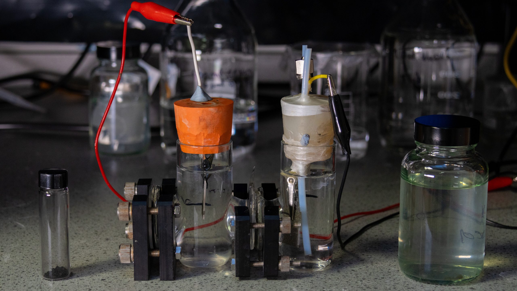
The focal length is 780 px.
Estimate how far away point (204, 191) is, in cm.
48.1
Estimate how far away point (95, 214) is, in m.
0.580
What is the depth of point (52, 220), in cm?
47.5
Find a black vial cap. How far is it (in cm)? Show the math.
Pixel: (447, 130)
Opposite edges: (414, 129), (478, 131)
Span in pixels = sqrt((478 - 414)^2 + (131 - 129)^2) = 64 px
Real span: about 3.7 cm
Distance from the camera = focal length * real span / span in pixels = 780 * 3.7 / 64 = 45.1 cm
